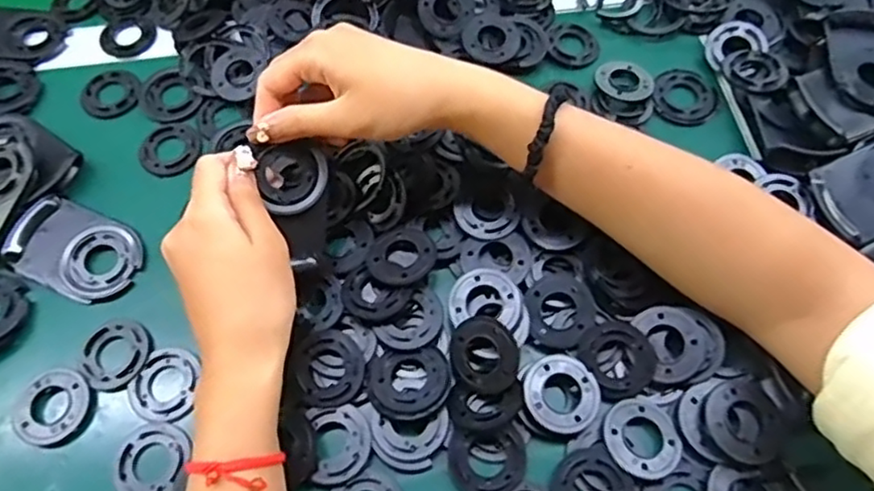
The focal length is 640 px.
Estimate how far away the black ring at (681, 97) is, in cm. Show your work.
Edge pixels: (653, 97), (717, 97)
Real size ≈ 4.9 cm
Size in the image = 717 - 653 = 64 px
Distance = focal length × real size / size in the image = 640 × 4.9 / 64 = 49.0 cm
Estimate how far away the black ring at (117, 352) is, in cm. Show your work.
Edge pixels: (117, 320), (117, 391)
Real size ≈ 4.4 cm
Size in the image = 391 - 320 = 71 px
Distance = focal length × real size / size in the image = 640 × 4.4 / 71 = 39.7 cm
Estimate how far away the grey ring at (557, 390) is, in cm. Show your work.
Edge pixels: (561, 354), (561, 435)
Real size ≈ 4.8 cm
Size in the image = 435 - 354 = 81 px
Distance = focal length × real size / size in the image = 640 × 4.8 / 81 = 37.9 cm
